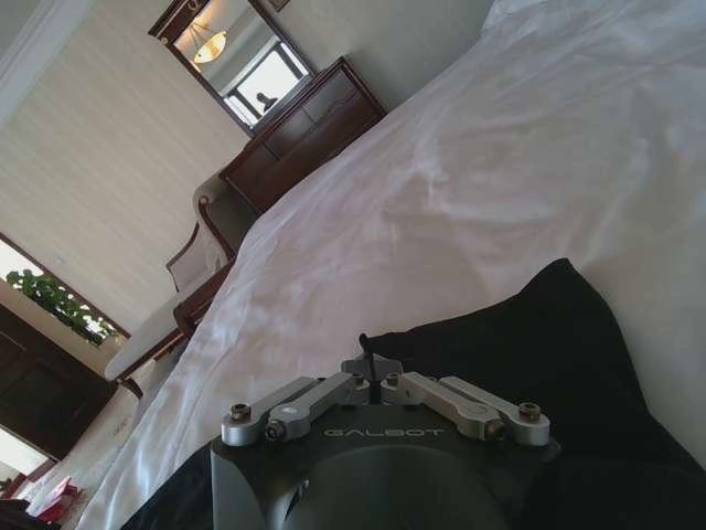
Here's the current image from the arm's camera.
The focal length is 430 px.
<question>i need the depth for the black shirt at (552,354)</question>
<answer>0.26 m.</answer>
